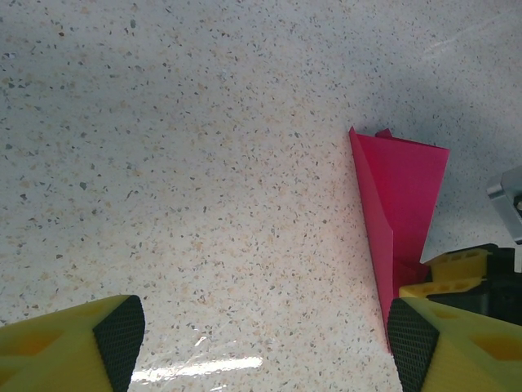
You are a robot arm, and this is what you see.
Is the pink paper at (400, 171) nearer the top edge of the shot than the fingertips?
yes

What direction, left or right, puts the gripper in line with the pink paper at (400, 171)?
right

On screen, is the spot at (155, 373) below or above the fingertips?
below

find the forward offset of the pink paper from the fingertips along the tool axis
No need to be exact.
roughly 19 cm

